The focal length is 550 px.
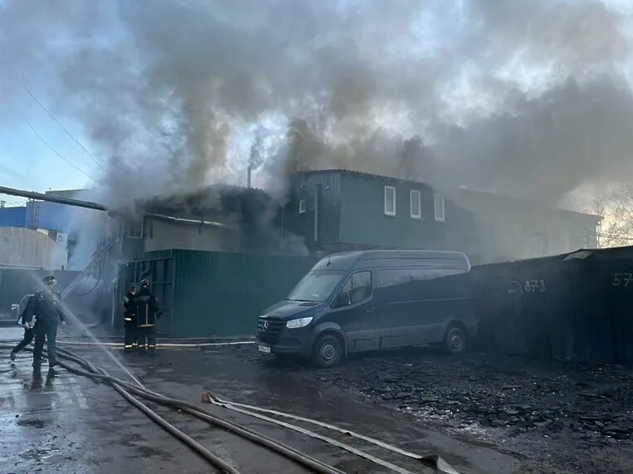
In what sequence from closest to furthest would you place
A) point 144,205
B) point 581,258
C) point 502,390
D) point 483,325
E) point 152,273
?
1. point 502,390
2. point 581,258
3. point 483,325
4. point 152,273
5. point 144,205

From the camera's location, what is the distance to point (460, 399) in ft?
25.7

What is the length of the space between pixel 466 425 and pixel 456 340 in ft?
19.7

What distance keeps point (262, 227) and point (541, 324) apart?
49.1ft

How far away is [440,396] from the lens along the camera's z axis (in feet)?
26.3

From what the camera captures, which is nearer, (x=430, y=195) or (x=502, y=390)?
(x=502, y=390)

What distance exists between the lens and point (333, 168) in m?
22.7

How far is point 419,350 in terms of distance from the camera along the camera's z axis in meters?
12.8

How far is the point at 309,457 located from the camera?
509 cm

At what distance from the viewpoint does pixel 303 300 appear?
37.7ft

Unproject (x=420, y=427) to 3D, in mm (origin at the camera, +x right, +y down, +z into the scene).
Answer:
(1228, 2250, 6484)

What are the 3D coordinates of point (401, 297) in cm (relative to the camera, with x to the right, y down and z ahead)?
(182, 129, 1178)

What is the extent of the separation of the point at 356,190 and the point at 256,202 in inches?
171

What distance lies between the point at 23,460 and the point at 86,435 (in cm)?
93

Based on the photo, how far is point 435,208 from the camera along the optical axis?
25.0 meters

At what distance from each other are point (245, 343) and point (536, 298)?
8.19 metres

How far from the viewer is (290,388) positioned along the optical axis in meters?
9.05

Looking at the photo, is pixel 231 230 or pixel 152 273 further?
pixel 231 230

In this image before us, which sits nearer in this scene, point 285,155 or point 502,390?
point 502,390

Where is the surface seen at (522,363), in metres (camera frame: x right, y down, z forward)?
(4.00, 2.45, 10.61)

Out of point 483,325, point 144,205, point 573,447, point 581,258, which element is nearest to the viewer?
point 573,447

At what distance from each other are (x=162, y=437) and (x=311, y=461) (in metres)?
1.86

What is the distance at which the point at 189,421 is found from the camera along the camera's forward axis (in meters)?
6.50
